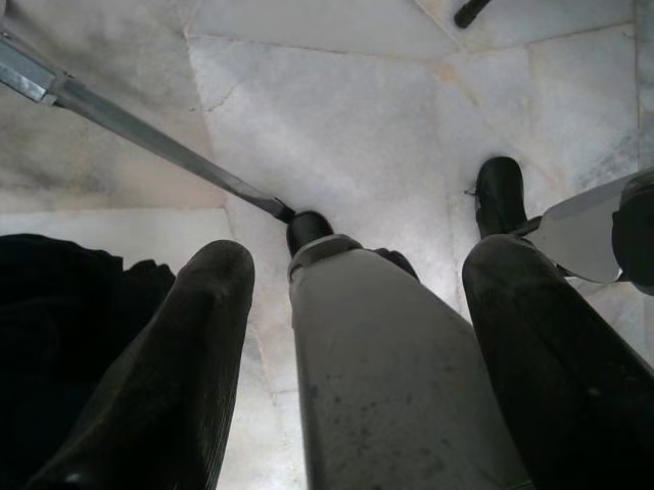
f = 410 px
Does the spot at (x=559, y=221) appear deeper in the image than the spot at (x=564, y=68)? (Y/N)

N

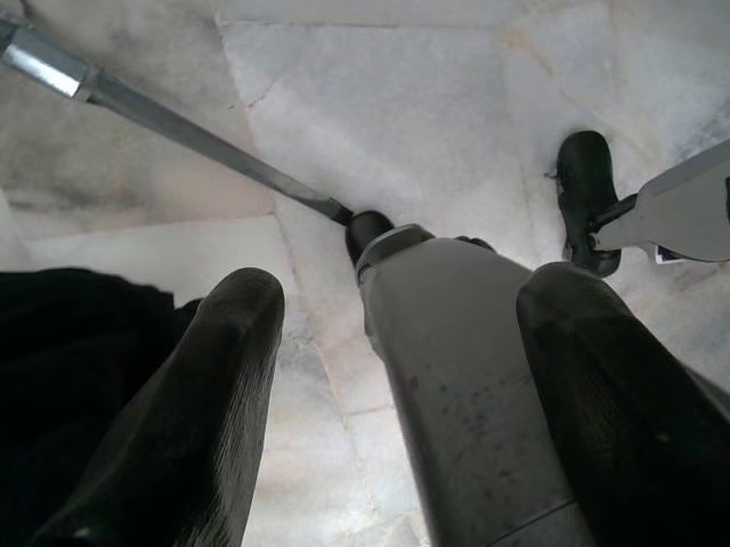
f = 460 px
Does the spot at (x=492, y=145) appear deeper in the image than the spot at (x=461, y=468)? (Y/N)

Y

